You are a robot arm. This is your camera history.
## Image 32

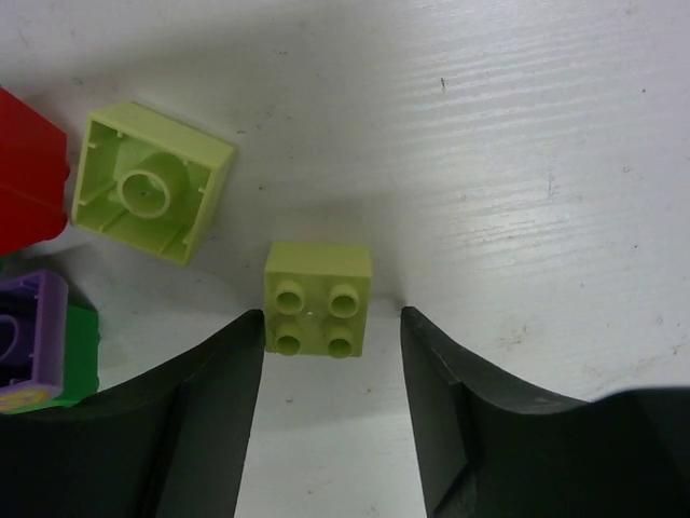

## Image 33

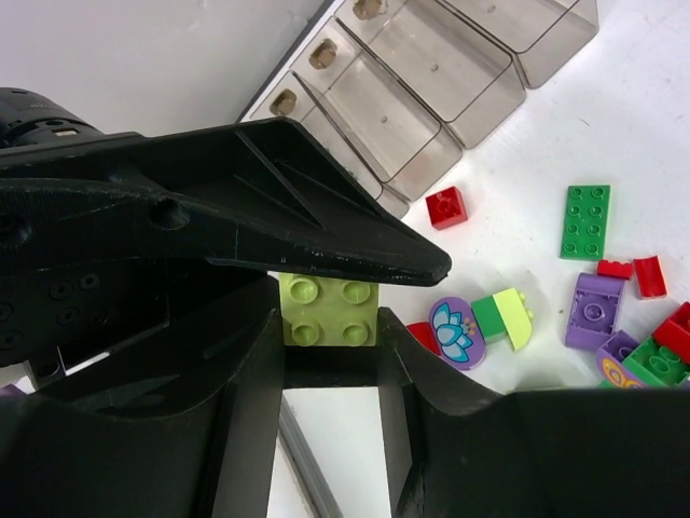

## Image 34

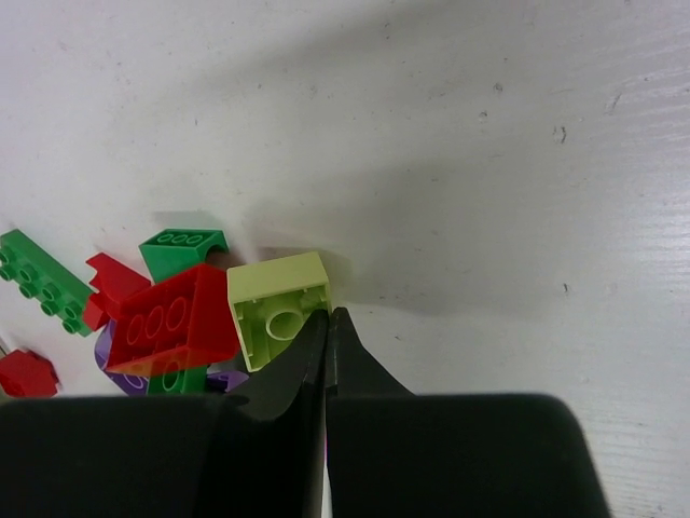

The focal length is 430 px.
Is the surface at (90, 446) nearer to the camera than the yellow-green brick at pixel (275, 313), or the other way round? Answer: the surface at (90, 446)
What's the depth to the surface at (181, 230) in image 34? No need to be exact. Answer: 18 cm
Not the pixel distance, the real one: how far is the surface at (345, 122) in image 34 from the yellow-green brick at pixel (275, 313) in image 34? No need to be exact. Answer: 6 cm
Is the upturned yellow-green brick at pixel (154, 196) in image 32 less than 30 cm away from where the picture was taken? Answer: yes
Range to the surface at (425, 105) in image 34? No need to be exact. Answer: 11 cm
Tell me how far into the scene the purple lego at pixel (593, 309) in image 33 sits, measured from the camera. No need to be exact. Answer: 33 cm
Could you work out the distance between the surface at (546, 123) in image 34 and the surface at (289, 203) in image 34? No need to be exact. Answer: 8 cm
